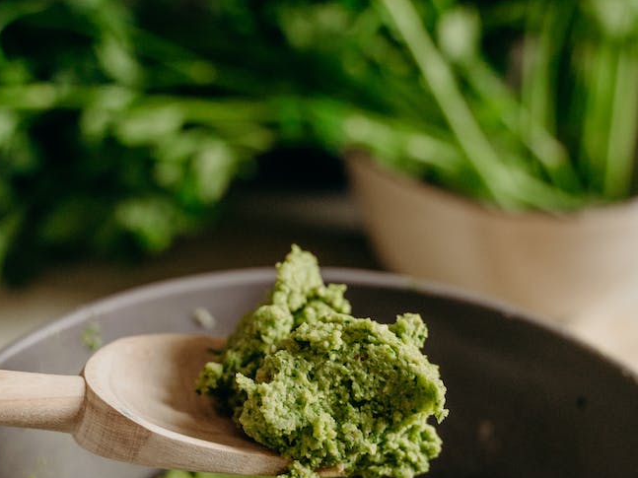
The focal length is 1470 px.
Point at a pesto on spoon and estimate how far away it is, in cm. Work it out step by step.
Location: (328, 381)
Edges: (239, 325), (438, 450)
Size in the image = √((438 − 239)² + (450 − 325)²) = 235 px
True size ≈ 5.0 cm
Distance from the camera = focal length × true size / size in the image = 1470 × 5.0 / 235 = 31.3 cm
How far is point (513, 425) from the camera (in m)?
0.372
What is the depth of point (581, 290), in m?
0.463
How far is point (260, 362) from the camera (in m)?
0.318
